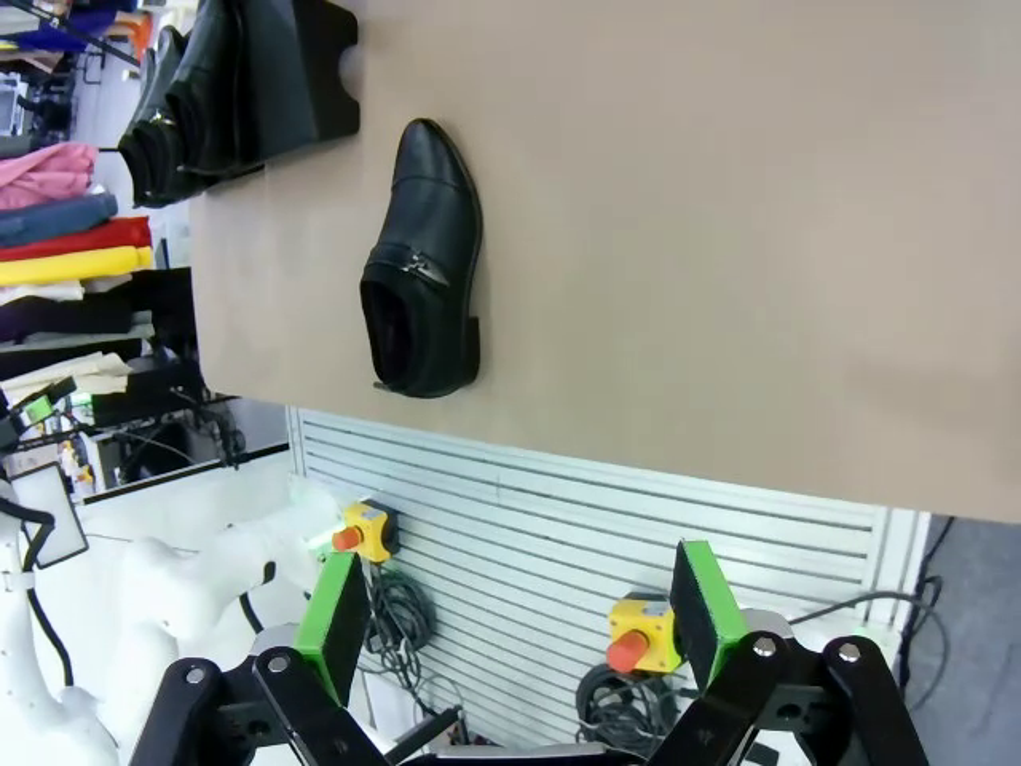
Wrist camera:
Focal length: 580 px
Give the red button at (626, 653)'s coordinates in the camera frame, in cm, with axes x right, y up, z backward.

(12.7, -28.2, -58.1)

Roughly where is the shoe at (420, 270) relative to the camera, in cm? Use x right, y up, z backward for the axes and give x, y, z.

(-7.8, 10.8, -49.7)

